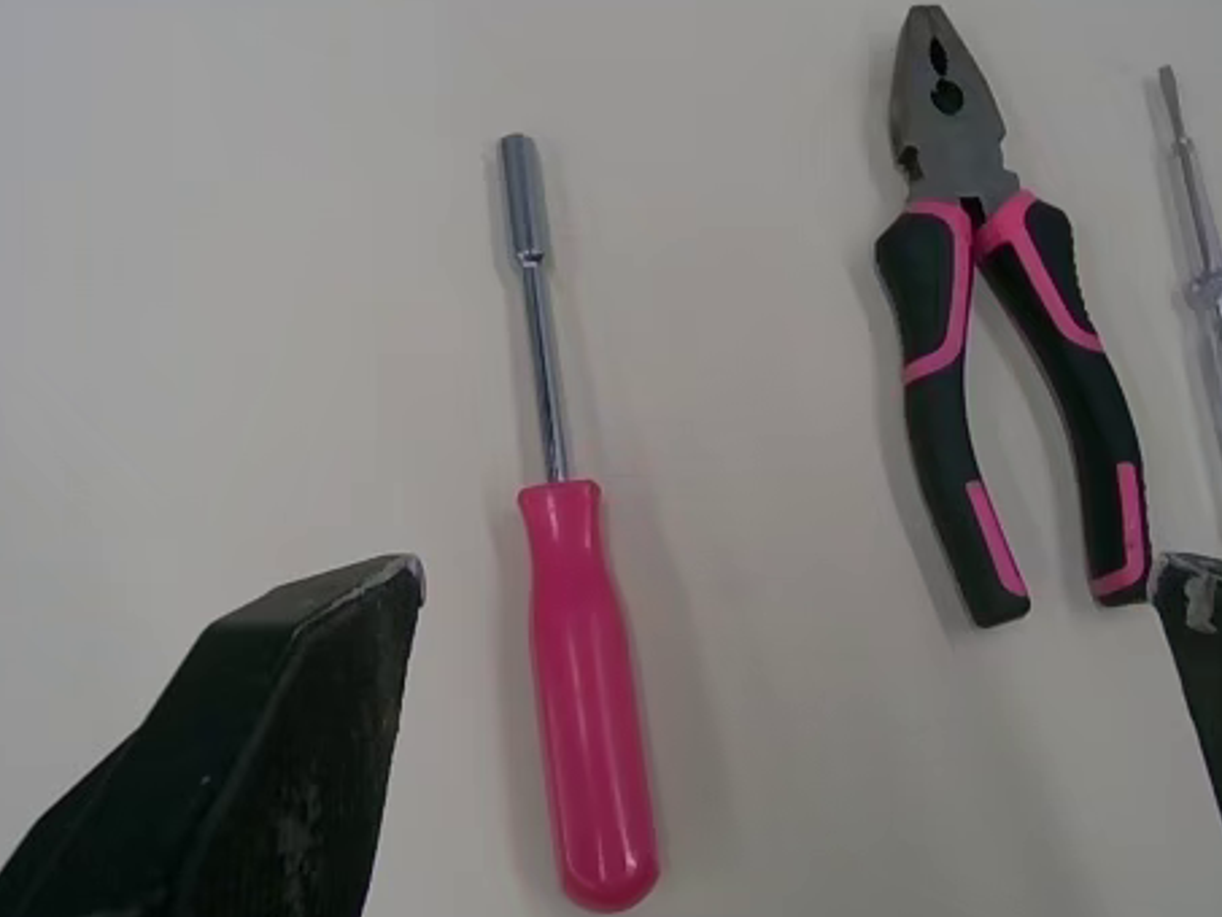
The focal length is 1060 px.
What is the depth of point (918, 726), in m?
0.24
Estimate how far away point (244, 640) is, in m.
0.07
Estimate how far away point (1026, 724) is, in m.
0.24
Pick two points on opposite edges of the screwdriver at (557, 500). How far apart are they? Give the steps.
Actual size ~ 17.8 cm
Edge pixels: (507, 139), (614, 911)
Apparent size = sqrt((614 - 507)**2 + (911 - 139)**2) = 779 px
